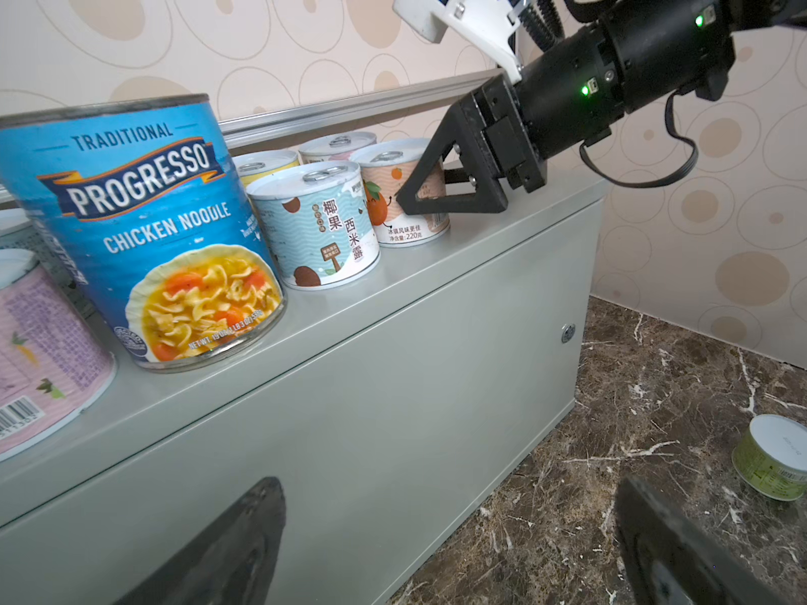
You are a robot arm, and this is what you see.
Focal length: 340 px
Distance of the orange-label can at pixel x=378, y=173 from the gripper fingertips?
Answer: I estimate 21 cm.
